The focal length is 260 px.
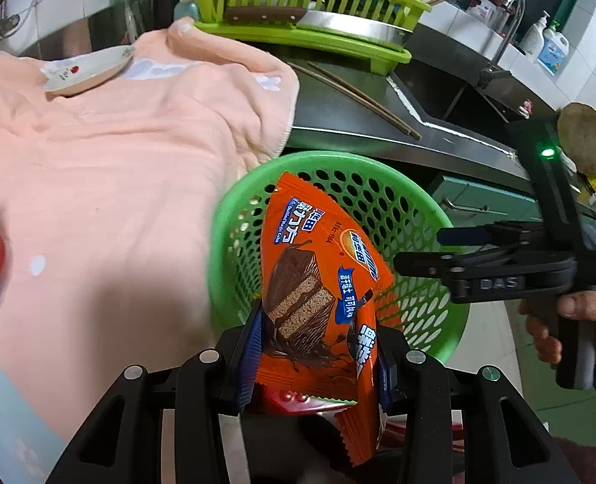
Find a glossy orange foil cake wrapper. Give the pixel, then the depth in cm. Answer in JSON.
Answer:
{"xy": [317, 302], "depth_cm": 9.9}

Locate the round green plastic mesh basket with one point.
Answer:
(434, 216)

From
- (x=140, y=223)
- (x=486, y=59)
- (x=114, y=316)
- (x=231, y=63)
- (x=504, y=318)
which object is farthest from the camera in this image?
(x=504, y=318)

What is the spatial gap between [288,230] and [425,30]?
0.814 meters

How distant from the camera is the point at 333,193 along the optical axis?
343 mm

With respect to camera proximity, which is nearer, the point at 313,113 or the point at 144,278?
the point at 144,278

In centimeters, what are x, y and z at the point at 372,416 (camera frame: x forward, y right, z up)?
(7.1, 2.4, -5.9)

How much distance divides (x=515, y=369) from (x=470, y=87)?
137.1 cm

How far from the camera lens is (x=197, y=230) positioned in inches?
7.17

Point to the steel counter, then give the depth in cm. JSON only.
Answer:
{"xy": [396, 131], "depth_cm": 30.8}

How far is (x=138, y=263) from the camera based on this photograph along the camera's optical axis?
157mm

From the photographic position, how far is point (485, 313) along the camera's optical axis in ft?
3.455

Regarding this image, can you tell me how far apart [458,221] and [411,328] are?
1.025ft

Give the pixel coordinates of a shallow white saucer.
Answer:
[87, 72]

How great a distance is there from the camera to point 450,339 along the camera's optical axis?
204 mm

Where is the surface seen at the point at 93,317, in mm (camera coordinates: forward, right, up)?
(132, -140, -51)

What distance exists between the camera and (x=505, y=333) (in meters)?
1.013

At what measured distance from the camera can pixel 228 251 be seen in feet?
0.777

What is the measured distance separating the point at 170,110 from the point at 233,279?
0.183 meters

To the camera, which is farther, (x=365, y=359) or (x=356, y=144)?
(x=356, y=144)

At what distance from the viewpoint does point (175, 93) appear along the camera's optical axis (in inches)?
9.18

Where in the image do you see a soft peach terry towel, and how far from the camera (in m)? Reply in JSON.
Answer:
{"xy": [119, 165], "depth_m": 0.194}
